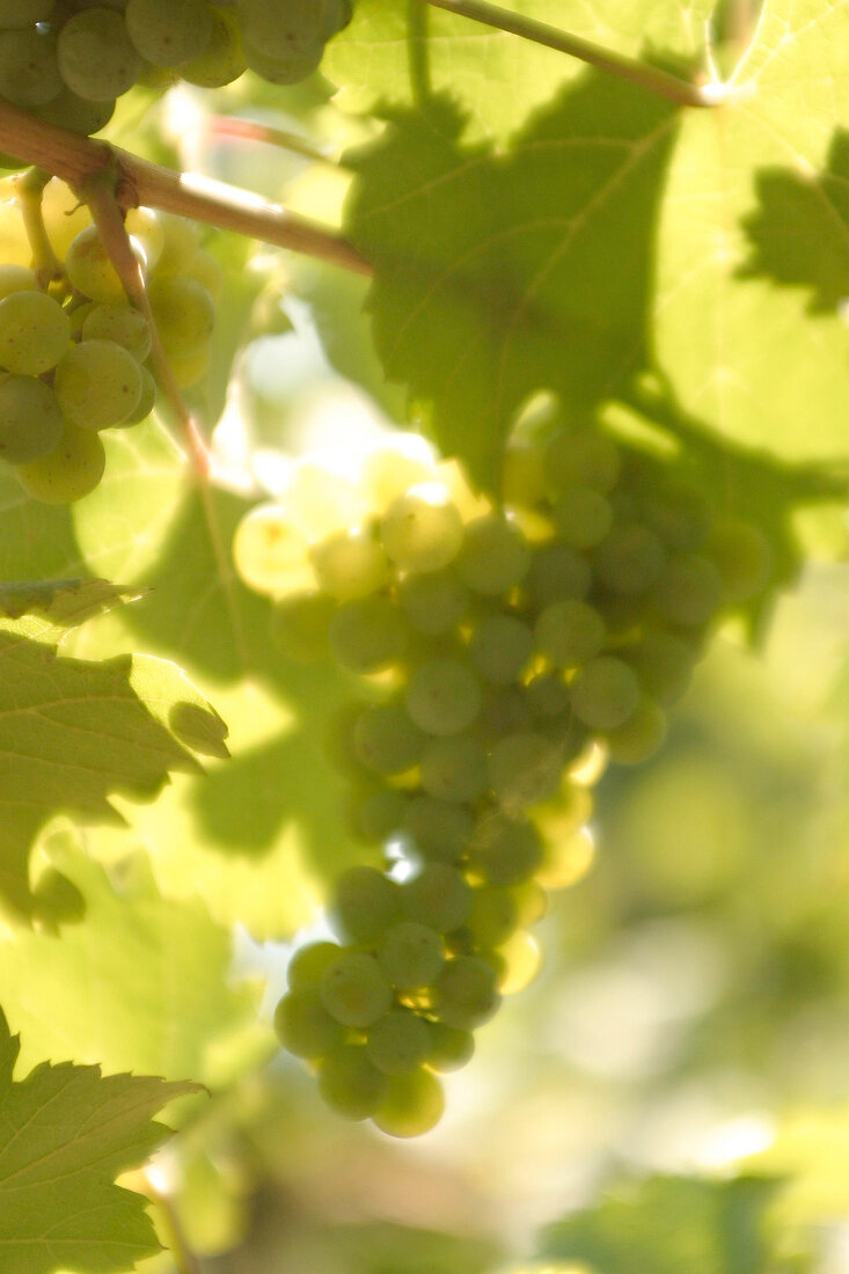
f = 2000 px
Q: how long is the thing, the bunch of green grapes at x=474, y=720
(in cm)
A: 13.3 centimetres
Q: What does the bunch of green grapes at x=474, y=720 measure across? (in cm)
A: 8.2 centimetres
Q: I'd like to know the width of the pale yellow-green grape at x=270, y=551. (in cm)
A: 1.7 centimetres
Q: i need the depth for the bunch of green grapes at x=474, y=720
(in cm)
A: 36.9 centimetres
